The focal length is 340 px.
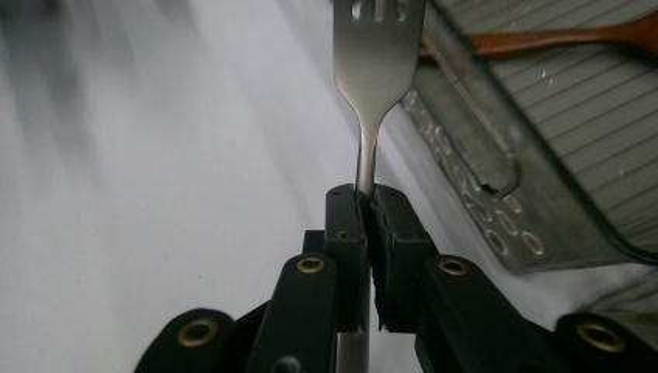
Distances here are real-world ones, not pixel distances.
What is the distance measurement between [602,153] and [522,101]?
0.045 m

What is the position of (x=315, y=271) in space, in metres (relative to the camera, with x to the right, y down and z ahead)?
(-0.003, 0.017, 0.067)

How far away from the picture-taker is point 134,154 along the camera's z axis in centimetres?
19.5

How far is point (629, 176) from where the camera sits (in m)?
0.161

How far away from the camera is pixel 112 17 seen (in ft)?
0.758

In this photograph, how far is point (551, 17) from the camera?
0.193m

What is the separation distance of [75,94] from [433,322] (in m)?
0.249

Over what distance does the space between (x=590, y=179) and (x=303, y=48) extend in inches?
6.66

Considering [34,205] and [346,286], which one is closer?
[346,286]

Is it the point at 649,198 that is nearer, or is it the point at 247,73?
the point at 649,198

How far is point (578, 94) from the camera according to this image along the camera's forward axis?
177mm

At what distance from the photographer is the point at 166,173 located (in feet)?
0.618

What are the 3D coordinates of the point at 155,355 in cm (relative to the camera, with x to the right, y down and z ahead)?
(-2.6, 2.5, 5.1)

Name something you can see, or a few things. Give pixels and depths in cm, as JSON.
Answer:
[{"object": "metal fork", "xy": [377, 70], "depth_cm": 8.2}]

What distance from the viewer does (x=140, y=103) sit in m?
0.206

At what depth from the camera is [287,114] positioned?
192 millimetres

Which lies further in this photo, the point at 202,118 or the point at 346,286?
the point at 202,118

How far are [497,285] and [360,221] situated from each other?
0.349ft
